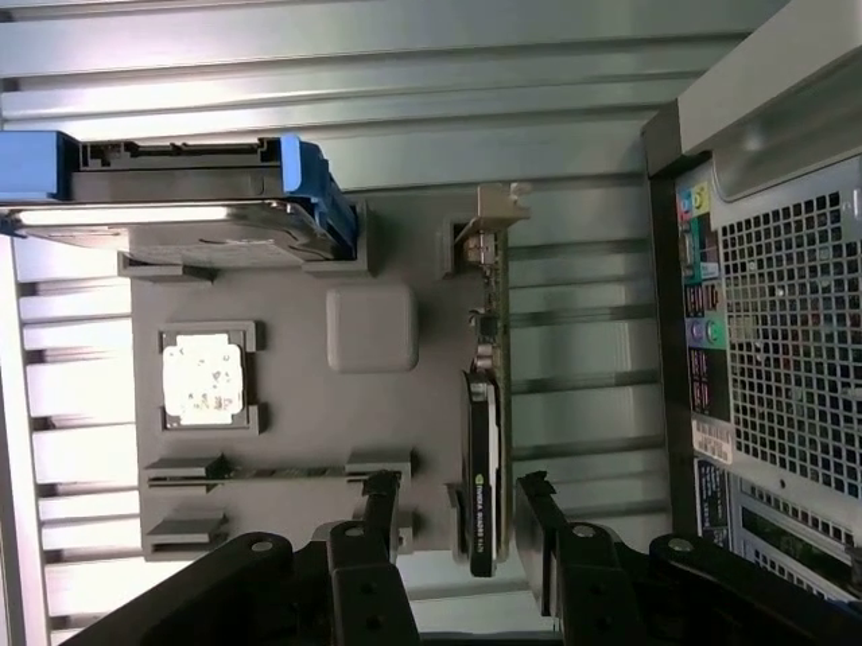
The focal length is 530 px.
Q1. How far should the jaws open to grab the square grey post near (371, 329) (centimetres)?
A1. 2.9 centimetres

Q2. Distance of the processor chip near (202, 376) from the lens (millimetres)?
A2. 290 millimetres

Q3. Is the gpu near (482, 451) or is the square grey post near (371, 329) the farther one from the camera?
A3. The gpu

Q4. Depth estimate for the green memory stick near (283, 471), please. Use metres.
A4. 0.299 metres

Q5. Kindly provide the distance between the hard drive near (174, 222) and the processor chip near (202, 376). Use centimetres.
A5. 14.5 centimetres

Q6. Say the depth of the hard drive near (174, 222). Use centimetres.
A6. 16.5 centimetres

